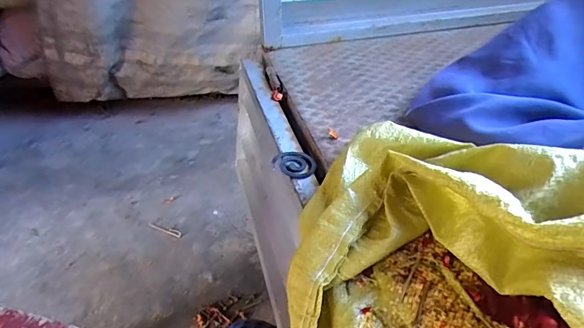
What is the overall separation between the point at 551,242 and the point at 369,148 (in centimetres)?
23.4

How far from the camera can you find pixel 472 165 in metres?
0.460

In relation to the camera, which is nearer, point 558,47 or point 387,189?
point 387,189

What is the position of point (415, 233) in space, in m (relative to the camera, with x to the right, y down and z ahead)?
(0.132, 0.074, 0.422)

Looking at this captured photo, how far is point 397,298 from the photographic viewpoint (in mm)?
395

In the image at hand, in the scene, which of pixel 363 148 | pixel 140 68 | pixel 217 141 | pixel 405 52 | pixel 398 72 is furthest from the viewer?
pixel 140 68

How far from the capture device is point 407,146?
1.643ft

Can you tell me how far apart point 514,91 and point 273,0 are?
52.0 centimetres

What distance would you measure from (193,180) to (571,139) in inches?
53.03

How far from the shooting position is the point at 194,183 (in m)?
1.572

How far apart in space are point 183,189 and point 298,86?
0.934m

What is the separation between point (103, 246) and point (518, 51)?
1.342 metres

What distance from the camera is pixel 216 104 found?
2.208 m

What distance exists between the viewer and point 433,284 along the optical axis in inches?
15.69

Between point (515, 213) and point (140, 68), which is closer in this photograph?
point (515, 213)

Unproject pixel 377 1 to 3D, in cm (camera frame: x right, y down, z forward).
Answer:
(20.0, -38.1, 92.4)

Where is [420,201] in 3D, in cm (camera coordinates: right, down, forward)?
(14.4, 4.1, 44.0)

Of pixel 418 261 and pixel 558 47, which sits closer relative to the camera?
pixel 418 261

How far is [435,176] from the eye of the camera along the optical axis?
0.405 meters

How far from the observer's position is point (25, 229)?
1661 millimetres

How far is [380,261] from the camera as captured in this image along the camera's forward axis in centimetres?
42.9

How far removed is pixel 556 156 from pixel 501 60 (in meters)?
0.281

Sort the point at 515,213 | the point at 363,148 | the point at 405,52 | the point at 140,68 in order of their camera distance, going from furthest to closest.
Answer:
the point at 140,68, the point at 405,52, the point at 363,148, the point at 515,213
